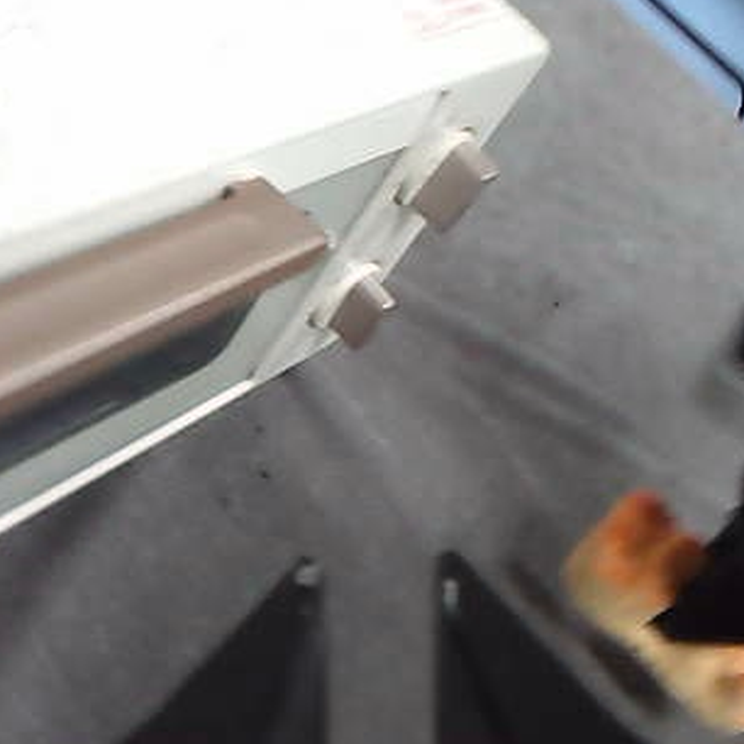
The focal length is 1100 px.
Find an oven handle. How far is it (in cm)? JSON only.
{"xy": [35, 335], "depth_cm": 22.2}
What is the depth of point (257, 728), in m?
0.083
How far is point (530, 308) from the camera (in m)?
0.638
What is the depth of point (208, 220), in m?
0.267
